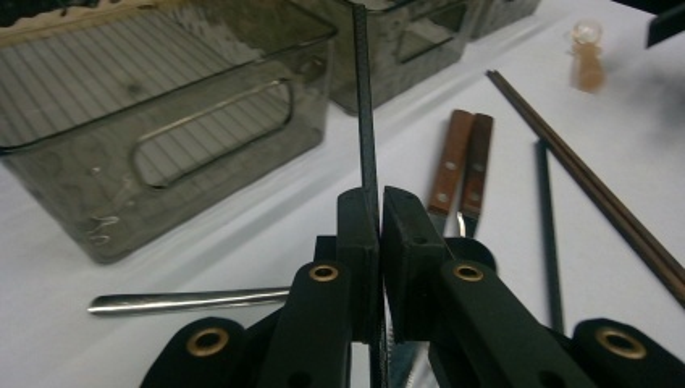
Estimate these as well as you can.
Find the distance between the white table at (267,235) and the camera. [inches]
Roughly 7 inches.
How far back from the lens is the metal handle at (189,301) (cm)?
Roughly 16 centimeters.
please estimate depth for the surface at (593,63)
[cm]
Roughly 33 centimeters.
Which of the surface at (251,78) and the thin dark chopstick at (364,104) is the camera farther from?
The surface at (251,78).
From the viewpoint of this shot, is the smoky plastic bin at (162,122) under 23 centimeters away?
Yes.
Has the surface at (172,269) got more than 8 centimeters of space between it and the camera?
Yes.
